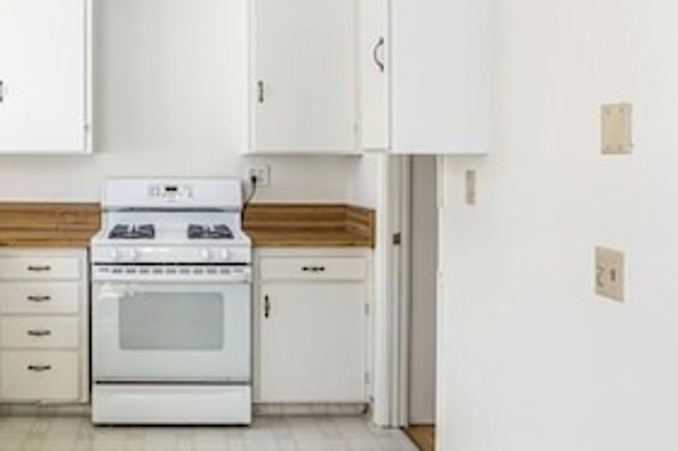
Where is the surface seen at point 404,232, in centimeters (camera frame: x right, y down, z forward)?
(29, 3, 382)

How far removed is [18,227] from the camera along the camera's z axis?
13.1ft

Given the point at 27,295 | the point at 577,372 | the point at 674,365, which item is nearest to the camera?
the point at 674,365

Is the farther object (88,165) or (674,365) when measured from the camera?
(88,165)

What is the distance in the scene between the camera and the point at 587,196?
192cm

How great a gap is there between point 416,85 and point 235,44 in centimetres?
208

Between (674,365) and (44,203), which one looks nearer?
(674,365)

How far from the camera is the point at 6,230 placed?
13.1 feet

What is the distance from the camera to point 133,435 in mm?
3560

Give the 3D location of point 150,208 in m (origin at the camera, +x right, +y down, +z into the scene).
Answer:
(-1.01, -0.09, 4.04)

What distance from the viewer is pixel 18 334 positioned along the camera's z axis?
3647 millimetres

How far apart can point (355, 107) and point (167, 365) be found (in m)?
1.59

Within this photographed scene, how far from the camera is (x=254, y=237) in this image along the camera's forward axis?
3.97 m

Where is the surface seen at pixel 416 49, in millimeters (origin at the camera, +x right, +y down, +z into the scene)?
(221, -534, 2366)

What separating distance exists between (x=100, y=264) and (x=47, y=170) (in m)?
0.82

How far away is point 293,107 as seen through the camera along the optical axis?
12.9 ft

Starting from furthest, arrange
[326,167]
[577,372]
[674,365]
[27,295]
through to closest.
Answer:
[326,167], [27,295], [577,372], [674,365]

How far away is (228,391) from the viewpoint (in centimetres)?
371

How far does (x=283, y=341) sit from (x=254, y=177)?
36.1 inches

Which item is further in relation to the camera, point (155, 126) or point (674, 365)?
point (155, 126)

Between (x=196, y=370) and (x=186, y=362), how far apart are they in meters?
0.06

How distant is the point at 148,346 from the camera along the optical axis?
365cm

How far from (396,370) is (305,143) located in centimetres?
120
